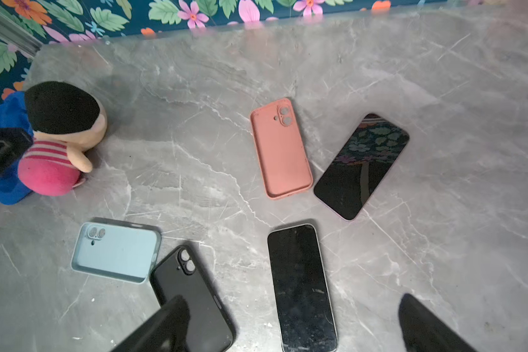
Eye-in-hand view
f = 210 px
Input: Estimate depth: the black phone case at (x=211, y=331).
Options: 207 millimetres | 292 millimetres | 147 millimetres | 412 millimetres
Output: 292 millimetres
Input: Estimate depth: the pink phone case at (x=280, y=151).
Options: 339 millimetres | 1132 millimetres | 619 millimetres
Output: 339 millimetres
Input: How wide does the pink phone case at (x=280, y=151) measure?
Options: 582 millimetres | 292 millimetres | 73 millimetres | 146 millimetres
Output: 73 millimetres
